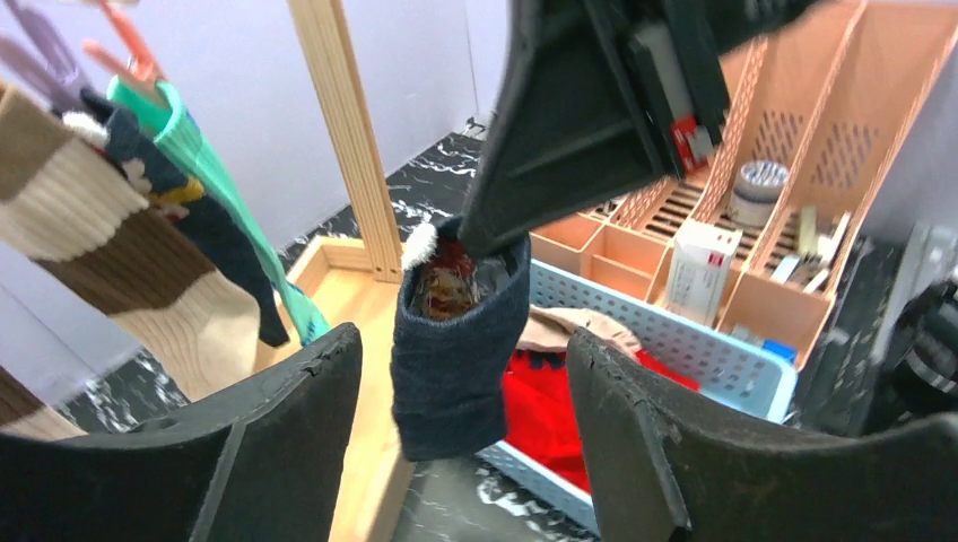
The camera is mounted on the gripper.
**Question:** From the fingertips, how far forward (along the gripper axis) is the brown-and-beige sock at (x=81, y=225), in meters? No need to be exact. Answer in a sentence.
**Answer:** The axial distance from the jaws to the brown-and-beige sock at (x=81, y=225) is 0.09 meters.

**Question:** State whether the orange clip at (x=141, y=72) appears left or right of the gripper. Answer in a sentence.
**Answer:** In the photo, the orange clip at (x=141, y=72) is found to the left of the gripper.

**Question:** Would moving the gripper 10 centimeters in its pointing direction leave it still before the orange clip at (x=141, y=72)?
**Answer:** Yep

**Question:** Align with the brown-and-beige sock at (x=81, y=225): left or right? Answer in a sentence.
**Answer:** Relative to my fingers, the brown-and-beige sock at (x=81, y=225) is on my left.

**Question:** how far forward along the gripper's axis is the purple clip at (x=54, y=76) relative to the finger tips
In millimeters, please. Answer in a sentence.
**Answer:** The gripper's remaining advance to be level with the purple clip at (x=54, y=76) is 147 millimeters.

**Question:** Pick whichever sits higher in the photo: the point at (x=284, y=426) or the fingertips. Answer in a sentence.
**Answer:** The fingertips are higher in the photo.

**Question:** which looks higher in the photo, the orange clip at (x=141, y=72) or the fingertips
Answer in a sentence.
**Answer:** In the photo, the orange clip at (x=141, y=72) appears higher than the fingertips.

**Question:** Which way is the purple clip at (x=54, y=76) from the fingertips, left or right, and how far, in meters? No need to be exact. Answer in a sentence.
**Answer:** The side offset from the fingertips to the purple clip at (x=54, y=76) works out to 0.20 meters to the left.

